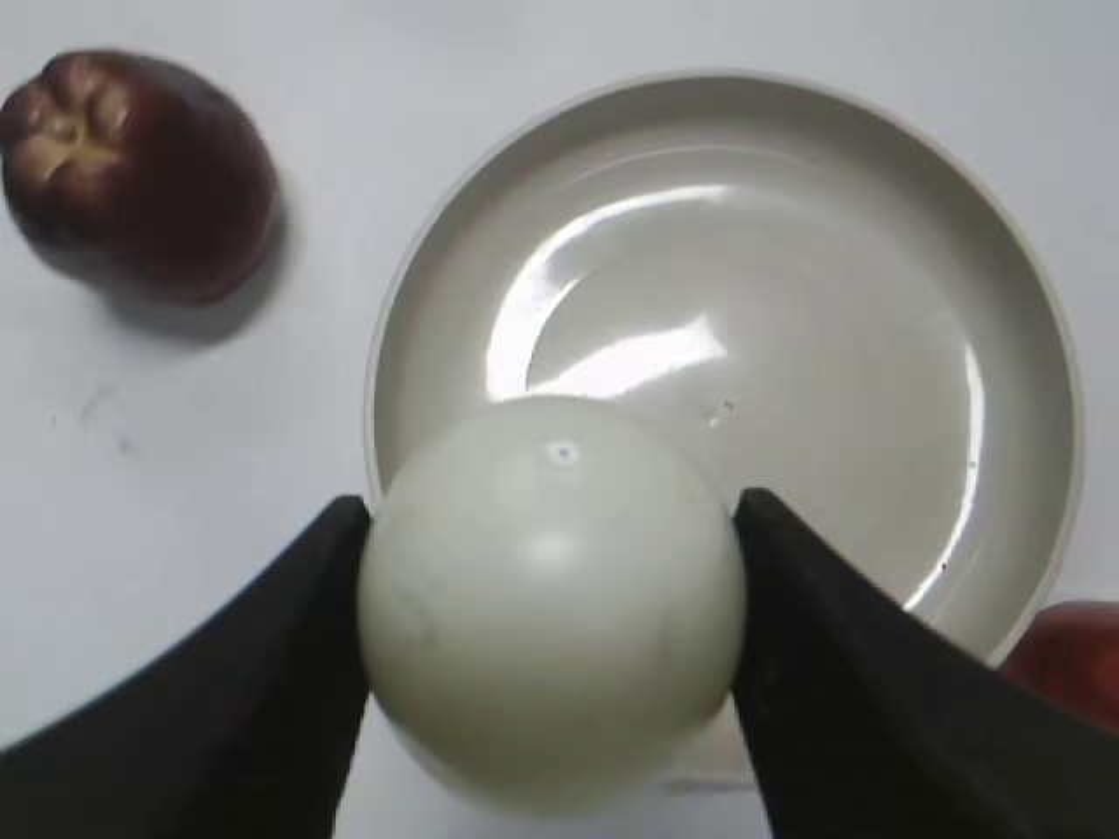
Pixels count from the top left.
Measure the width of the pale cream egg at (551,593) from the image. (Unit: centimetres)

Around 4.7 cm, I'd say.

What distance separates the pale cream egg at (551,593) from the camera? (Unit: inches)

Maybe 3.6 in.

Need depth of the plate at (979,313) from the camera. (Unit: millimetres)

The camera is 260 mm from the plate at (979,313).

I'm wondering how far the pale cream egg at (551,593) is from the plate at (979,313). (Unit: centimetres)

Straight line: 21.4 cm.

